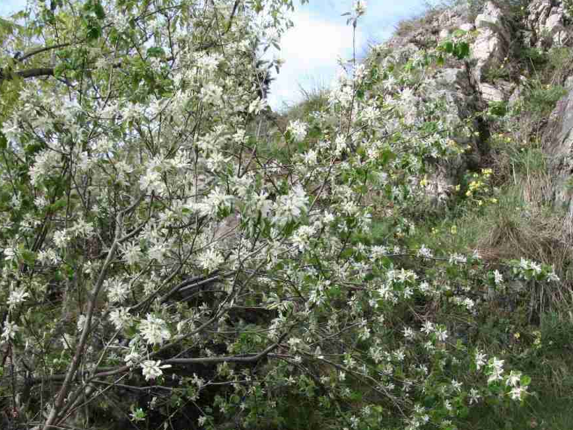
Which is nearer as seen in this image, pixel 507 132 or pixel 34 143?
pixel 34 143

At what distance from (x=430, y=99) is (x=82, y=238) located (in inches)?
83.8

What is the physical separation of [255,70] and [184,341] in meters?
1.62

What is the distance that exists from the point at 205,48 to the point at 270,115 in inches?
73.6

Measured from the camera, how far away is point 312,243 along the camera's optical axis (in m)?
2.57

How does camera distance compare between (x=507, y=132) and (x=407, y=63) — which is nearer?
(x=407, y=63)

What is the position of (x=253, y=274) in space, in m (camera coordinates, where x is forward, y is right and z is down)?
(2.55, -0.14, 0.25)

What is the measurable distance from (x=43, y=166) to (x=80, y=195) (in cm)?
24

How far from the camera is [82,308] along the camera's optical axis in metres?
3.00

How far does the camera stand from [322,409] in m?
3.75

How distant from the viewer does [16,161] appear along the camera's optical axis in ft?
9.03

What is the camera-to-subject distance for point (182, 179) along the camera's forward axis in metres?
2.48

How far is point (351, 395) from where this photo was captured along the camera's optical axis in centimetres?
306

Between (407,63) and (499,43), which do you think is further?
(499,43)

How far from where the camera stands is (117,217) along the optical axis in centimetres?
258

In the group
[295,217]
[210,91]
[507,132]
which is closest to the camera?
[295,217]

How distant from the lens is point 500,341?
4.68 m

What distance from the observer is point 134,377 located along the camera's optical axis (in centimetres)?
351

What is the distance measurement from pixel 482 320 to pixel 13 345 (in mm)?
3534

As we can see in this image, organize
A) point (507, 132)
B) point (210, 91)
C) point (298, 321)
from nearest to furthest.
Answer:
point (210, 91) → point (298, 321) → point (507, 132)

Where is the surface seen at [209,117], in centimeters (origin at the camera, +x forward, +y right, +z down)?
(273, -34, -43)

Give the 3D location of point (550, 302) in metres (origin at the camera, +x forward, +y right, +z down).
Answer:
(4.77, 2.16, 0.71)

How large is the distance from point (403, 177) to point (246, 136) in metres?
1.02
